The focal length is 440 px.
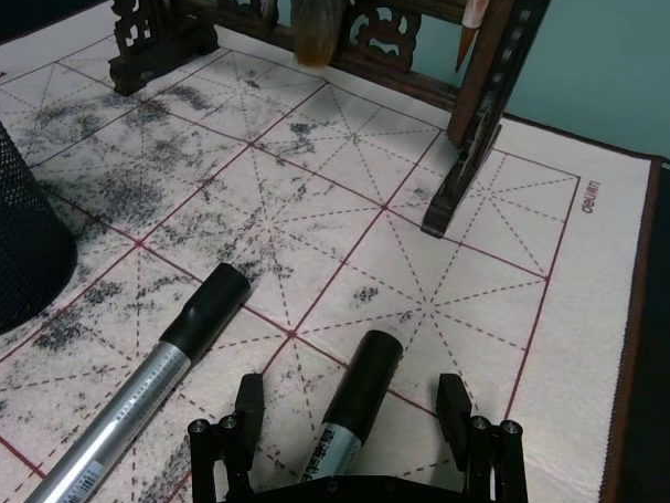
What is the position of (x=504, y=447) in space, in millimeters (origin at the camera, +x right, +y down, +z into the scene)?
(50, 58, 128)

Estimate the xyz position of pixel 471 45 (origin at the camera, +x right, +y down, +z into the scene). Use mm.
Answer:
(73, -109, 229)

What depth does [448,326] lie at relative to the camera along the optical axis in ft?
0.699

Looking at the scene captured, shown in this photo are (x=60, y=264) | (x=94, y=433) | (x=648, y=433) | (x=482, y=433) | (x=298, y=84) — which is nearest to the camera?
(x=482, y=433)

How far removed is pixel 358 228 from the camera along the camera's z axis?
0.250m

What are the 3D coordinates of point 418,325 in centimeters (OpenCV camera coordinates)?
(4.1, 3.6, 21.3)

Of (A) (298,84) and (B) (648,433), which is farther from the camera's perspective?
(A) (298,84)

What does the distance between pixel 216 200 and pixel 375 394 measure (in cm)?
14.8

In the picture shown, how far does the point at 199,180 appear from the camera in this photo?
0.878ft

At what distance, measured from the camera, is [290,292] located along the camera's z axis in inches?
8.71

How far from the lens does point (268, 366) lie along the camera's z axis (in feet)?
0.641

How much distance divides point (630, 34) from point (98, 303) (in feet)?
1.168

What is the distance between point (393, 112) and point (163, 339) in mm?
232

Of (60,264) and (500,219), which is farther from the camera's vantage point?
(500,219)

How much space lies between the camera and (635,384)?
0.196m

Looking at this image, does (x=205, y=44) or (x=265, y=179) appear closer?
(x=265, y=179)

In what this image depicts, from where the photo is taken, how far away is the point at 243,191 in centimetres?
26.3

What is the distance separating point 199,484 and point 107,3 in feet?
1.495

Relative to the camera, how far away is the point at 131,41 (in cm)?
31.9

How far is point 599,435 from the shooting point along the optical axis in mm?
182

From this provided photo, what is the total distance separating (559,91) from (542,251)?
0.480 ft

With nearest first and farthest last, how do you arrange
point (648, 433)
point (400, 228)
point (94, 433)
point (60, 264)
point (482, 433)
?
point (482, 433)
point (94, 433)
point (648, 433)
point (60, 264)
point (400, 228)
